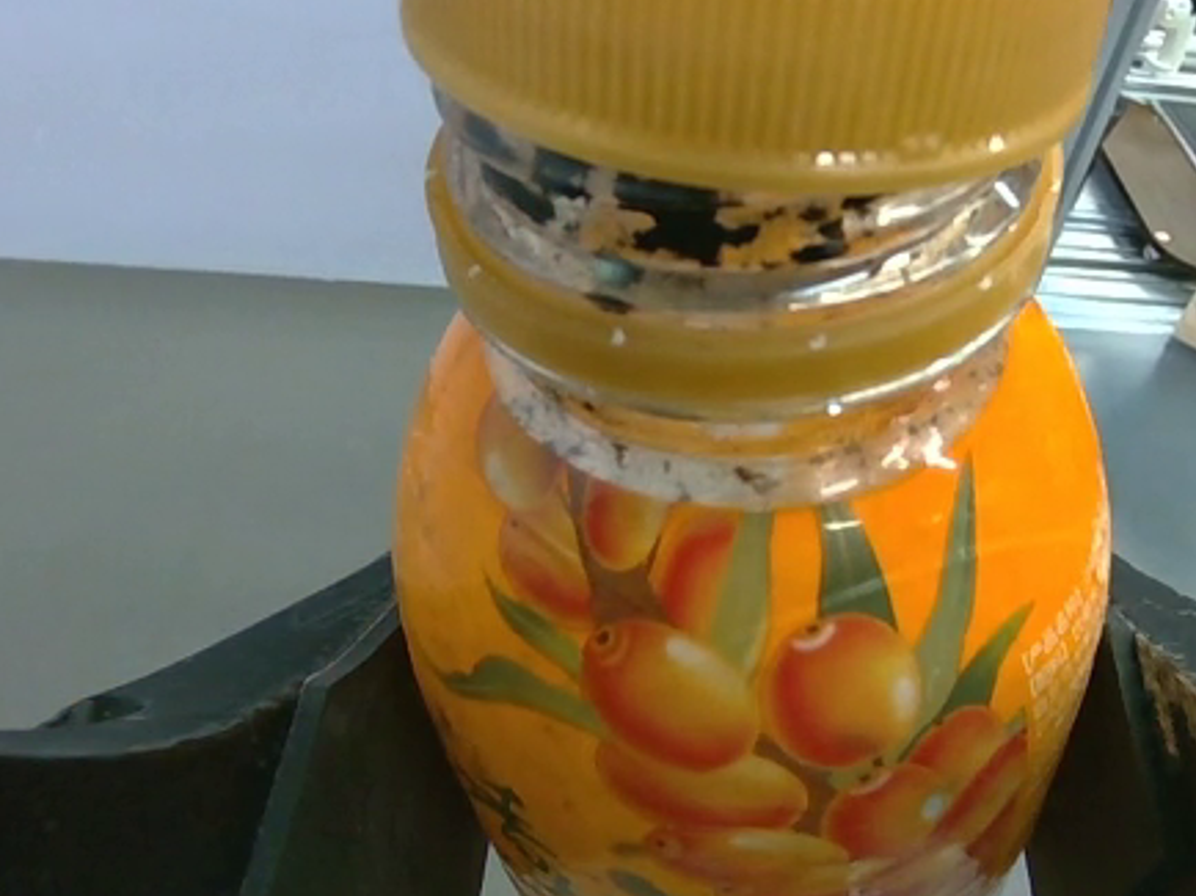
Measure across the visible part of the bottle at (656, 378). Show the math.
Real size: about 5.2 cm
Edge pixels: (429, 378), (1076, 380)
Size in pixels = sqrt((1076 - 429)^2 + (380 - 378)^2) = 647 px
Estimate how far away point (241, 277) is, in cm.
82.2
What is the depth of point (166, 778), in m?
0.058
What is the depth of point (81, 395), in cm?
71.0
